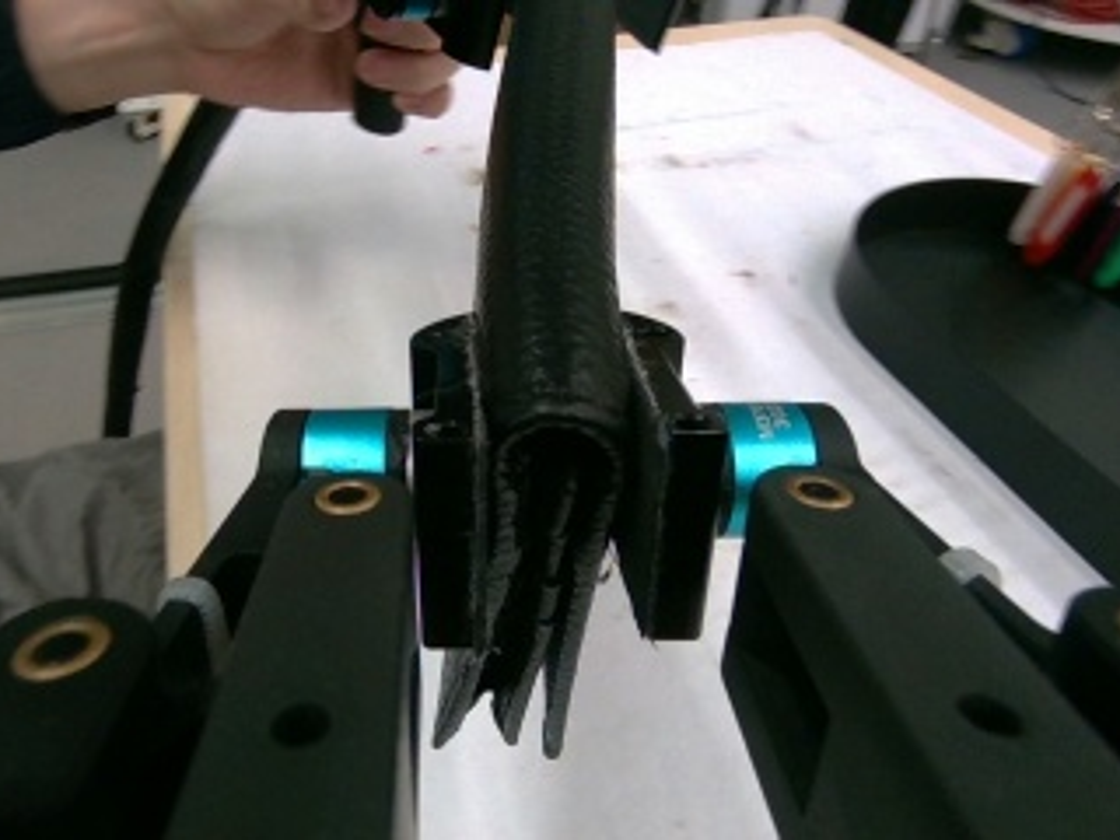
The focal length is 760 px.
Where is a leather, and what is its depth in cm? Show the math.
Position in the image: (554, 358)
Edges: (479, 369), (632, 383)
Size in the image = sqrt((632 - 479)^2 + (383 - 369)^2) = 154 px
Real size: about 1.9 cm
Depth = focal length * real size / size in the image = 760 * 1.9 / 154 = 9.4 cm
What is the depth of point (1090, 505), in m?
0.244
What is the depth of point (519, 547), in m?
0.098
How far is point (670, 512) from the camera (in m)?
0.084
